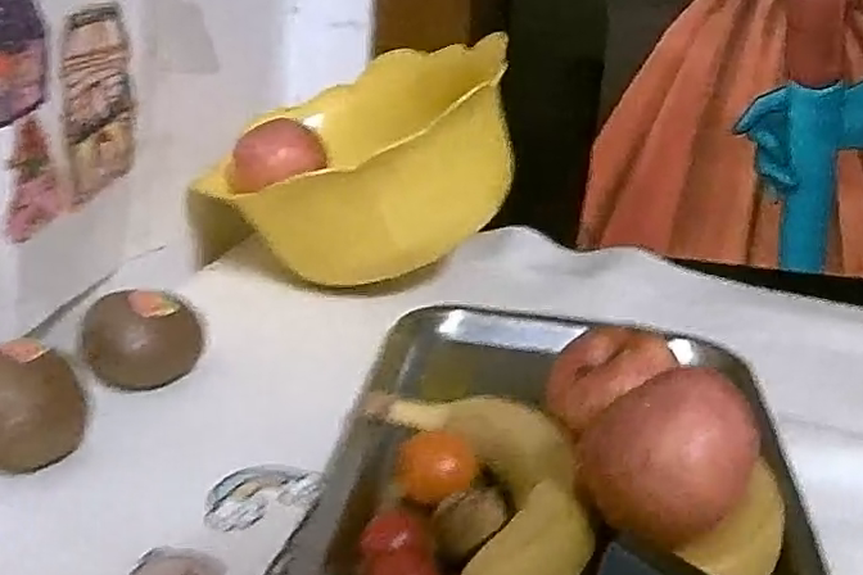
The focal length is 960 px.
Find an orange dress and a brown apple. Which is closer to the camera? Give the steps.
Orange dress: pixel (801, 10), depth ≈ 87.4 cm
Brown apple: pixel (602, 363), depth ≈ 38.9 cm
Compare the depths: 38.9 < 87.4
Closer: brown apple
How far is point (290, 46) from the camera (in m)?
0.761
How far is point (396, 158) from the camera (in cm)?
52.1
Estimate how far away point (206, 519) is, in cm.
37.2
